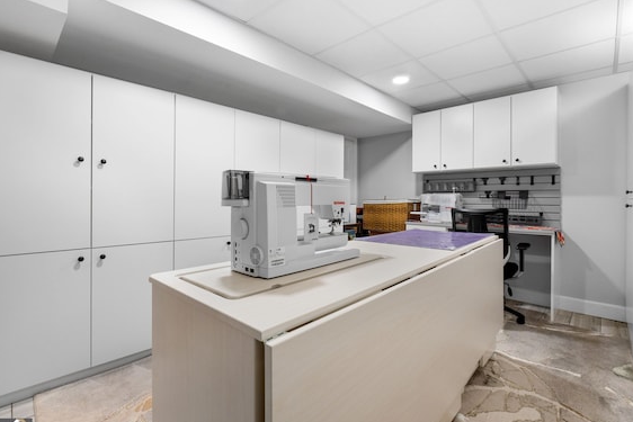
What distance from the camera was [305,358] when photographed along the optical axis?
753mm

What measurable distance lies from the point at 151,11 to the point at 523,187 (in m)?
3.99

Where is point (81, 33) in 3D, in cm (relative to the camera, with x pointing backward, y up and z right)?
(-200, 117, -154)

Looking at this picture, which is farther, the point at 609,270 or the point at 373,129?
the point at 373,129

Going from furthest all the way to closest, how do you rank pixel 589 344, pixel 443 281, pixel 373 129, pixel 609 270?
pixel 373 129 > pixel 609 270 > pixel 589 344 > pixel 443 281

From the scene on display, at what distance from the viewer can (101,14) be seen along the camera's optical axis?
1786 millimetres

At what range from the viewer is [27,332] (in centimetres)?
190

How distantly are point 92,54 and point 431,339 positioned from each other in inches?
116

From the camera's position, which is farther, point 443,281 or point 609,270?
point 609,270

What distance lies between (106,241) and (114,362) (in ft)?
2.89

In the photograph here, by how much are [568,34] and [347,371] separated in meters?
3.02

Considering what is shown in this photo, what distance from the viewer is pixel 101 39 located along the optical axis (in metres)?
2.08

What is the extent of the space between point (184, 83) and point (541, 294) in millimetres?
4451

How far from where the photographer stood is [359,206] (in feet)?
17.1

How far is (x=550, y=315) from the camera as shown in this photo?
10.4 ft

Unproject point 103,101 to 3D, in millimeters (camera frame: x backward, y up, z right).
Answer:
(-2110, 758, -1471)

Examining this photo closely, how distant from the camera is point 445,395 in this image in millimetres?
1418

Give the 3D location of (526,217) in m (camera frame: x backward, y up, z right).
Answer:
(-3.53, -0.07, 2.45)

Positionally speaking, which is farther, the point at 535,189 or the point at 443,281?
the point at 535,189

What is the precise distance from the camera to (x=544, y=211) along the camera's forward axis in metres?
3.45

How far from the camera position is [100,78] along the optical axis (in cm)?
210

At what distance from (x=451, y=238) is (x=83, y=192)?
250cm

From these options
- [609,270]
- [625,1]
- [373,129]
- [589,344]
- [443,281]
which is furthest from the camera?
[373,129]
